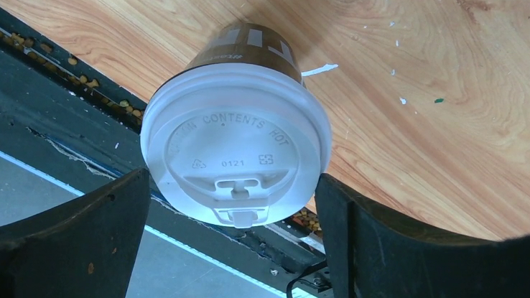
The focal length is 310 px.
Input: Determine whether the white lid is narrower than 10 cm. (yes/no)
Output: yes
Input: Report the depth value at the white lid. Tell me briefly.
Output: Estimated at 12.6 cm.
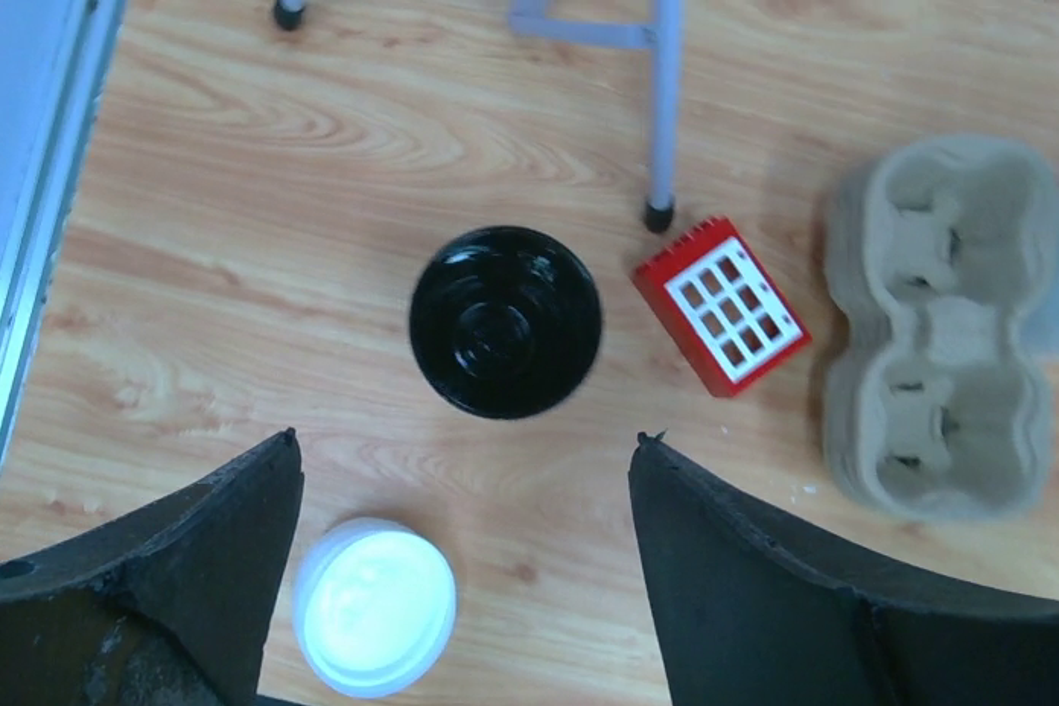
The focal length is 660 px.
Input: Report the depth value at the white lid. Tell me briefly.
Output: Estimated at 37.5 cm.
